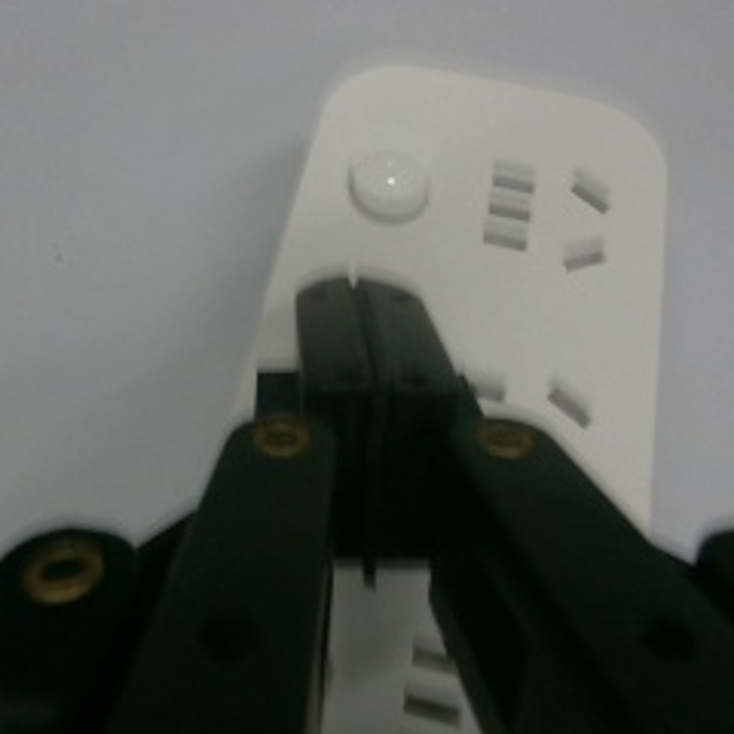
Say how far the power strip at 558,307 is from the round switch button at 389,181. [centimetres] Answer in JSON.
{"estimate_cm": 3.9}
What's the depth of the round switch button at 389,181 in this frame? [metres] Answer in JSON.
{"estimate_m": 0.126}
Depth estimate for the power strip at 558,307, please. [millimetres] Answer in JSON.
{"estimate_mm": 117}
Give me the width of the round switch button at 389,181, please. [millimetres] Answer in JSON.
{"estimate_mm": 14}
